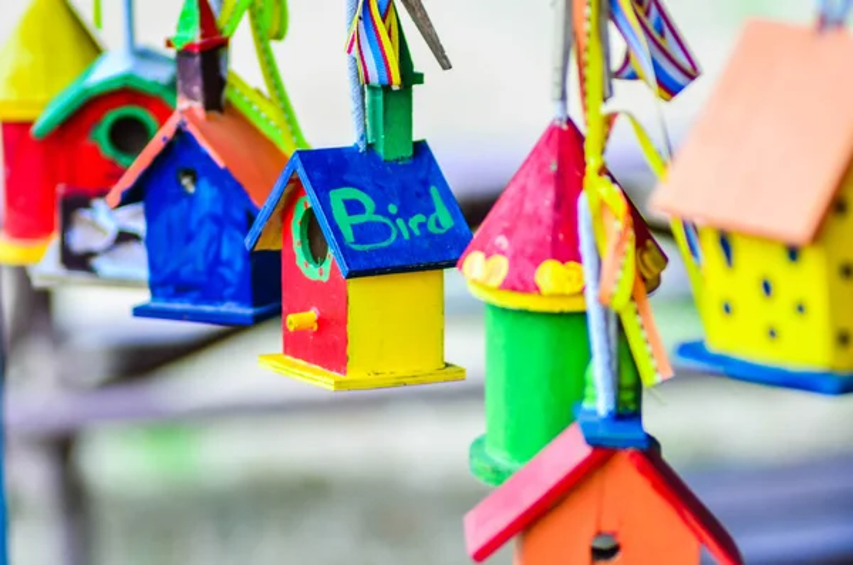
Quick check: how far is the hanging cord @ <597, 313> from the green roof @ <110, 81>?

~37.9 cm.

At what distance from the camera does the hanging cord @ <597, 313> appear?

~77.1 cm.

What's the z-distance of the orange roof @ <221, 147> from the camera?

~95.5 cm.

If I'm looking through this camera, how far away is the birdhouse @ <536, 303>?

~80.1 cm.

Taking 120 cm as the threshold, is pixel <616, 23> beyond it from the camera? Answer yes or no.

No.

